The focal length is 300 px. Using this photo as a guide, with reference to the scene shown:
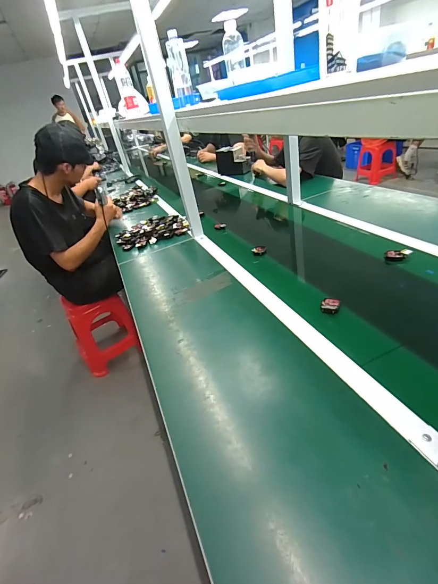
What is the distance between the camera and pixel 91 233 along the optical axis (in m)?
1.26

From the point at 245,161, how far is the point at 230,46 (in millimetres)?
762

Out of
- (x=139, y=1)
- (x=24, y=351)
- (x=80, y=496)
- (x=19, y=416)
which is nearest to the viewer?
(x=139, y=1)

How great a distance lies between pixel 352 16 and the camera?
485 millimetres

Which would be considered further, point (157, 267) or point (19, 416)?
point (19, 416)

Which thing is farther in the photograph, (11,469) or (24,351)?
(24,351)

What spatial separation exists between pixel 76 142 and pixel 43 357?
1362 mm

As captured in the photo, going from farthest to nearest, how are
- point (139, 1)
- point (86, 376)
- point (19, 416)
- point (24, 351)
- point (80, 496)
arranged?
point (24, 351), point (86, 376), point (19, 416), point (80, 496), point (139, 1)

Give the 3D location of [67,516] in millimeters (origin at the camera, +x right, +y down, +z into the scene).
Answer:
(-555, 819, 1096)

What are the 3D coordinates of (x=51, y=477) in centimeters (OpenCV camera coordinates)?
(-67.3, 74.6, 120.3)

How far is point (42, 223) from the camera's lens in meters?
1.19

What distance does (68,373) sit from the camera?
5.712ft

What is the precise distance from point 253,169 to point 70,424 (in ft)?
5.26

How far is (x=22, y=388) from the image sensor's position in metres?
1.66

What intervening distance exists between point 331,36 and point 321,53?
26 mm

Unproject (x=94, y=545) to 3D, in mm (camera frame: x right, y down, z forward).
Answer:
(-428, 870, 1030)

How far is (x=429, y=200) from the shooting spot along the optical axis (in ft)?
3.34

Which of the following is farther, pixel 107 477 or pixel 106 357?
pixel 106 357

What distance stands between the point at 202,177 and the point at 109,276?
924mm

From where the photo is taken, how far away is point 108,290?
58.41 inches

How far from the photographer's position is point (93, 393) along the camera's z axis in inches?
58.93

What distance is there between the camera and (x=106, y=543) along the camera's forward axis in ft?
3.39

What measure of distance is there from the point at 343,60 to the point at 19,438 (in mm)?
1749
